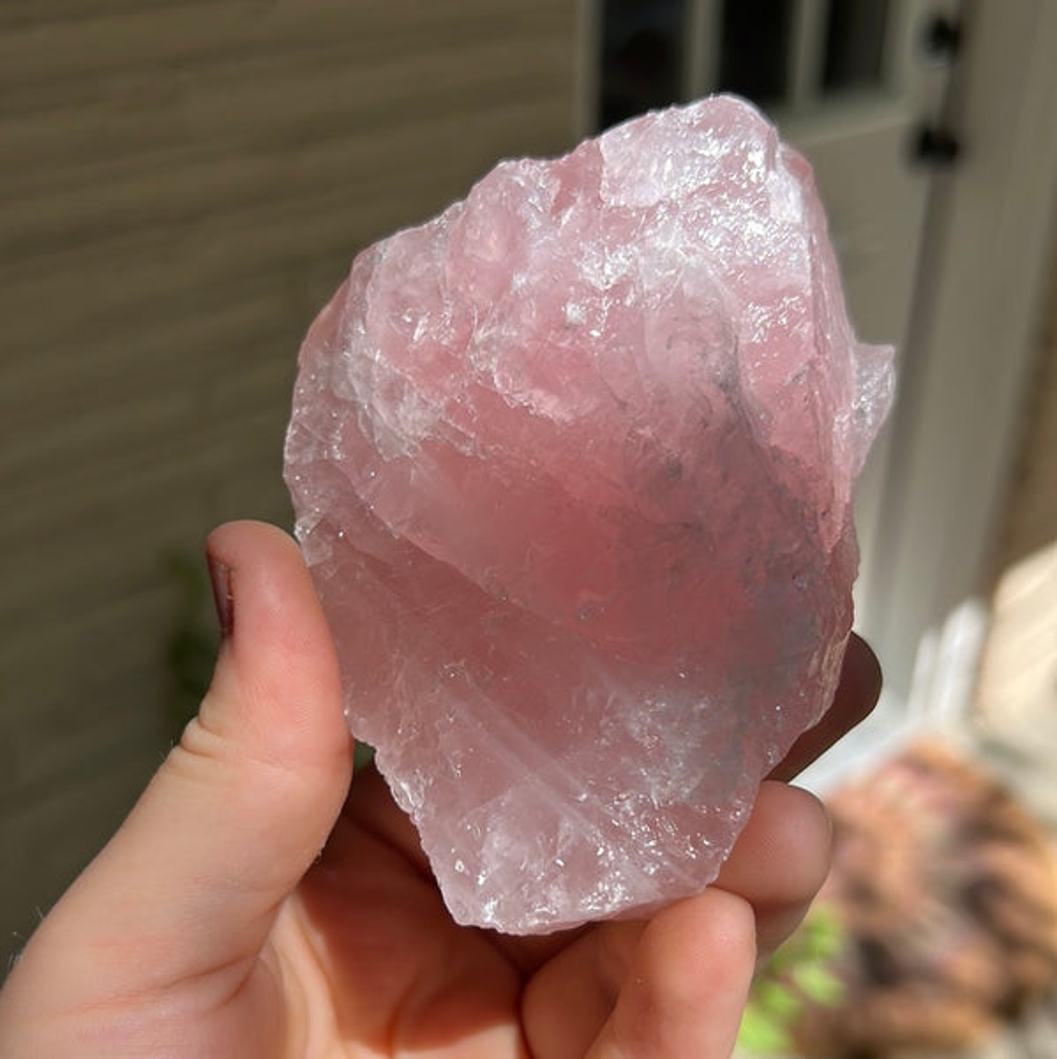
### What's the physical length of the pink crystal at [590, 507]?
About 11.0 cm

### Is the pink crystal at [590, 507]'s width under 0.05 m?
No

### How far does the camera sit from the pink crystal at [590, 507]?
About 25.2 cm

